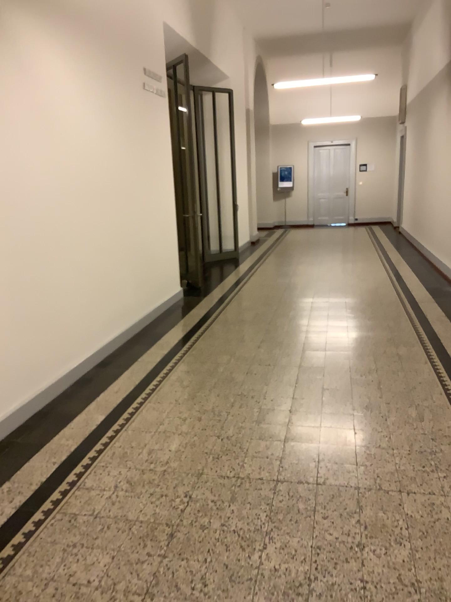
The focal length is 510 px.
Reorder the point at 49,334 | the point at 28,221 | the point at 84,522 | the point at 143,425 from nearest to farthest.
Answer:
1. the point at 84,522
2. the point at 143,425
3. the point at 28,221
4. the point at 49,334

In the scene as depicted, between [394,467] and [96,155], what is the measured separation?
11.2 feet

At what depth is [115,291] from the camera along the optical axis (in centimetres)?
476

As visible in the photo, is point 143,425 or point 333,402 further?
point 333,402

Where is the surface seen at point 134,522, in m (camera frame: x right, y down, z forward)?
(-0.41, 1.04, 2.30)

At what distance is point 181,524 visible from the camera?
2.27 meters

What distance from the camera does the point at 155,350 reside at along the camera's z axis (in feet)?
15.0

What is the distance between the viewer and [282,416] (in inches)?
128

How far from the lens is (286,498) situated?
7.92 feet

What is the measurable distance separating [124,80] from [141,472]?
3831 millimetres

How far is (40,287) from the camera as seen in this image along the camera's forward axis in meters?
3.55

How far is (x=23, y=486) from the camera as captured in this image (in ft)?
8.54

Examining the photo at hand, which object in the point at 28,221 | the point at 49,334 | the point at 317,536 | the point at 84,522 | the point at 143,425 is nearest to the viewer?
the point at 317,536

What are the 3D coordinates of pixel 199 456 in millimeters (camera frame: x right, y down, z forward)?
(-139, 903, 2822)

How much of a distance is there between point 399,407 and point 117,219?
3.02m

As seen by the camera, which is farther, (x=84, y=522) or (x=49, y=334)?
(x=49, y=334)

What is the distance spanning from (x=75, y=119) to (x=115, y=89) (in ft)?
3.00

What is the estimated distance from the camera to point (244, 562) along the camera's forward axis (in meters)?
2.04

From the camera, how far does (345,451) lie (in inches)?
110

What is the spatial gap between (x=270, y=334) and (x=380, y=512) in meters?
2.72

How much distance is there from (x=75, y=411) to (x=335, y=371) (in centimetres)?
196

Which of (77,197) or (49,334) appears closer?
(49,334)

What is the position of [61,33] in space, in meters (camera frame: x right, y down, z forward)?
(-1.23, -1.97, 3.81)
